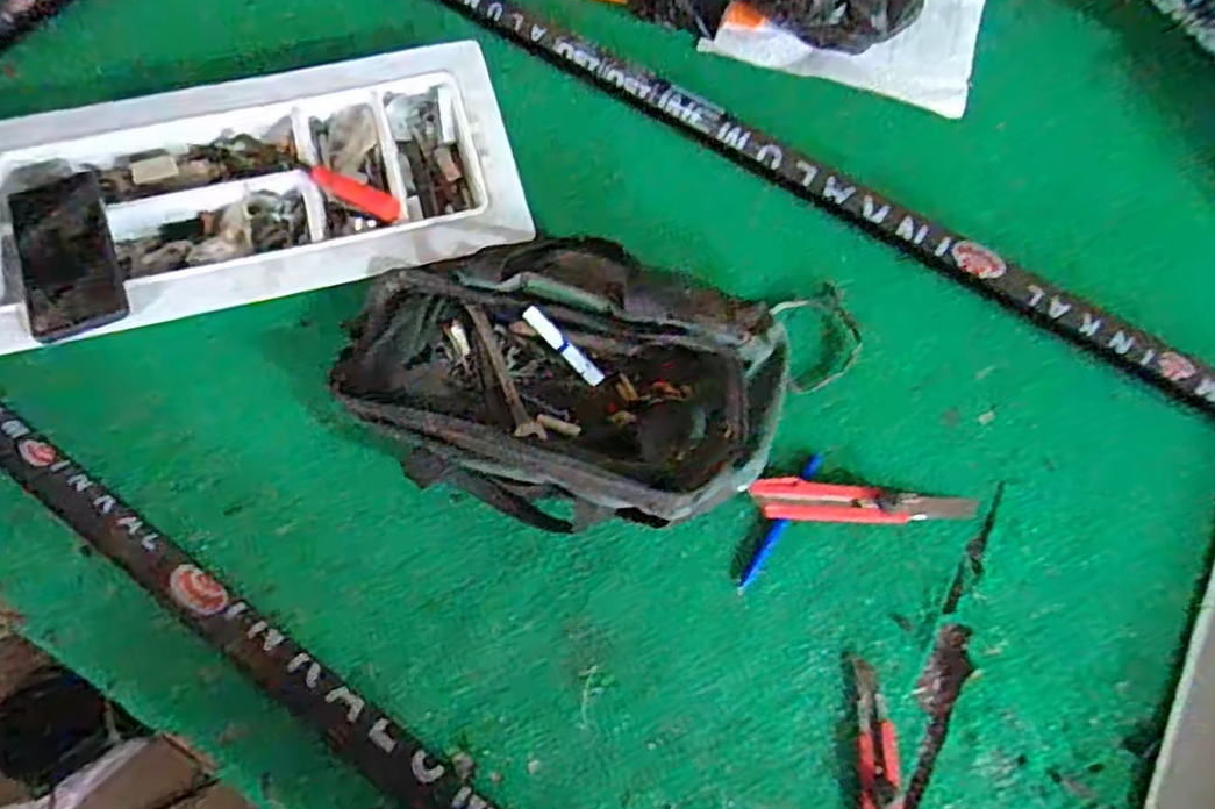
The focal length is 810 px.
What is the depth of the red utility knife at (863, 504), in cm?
67.8
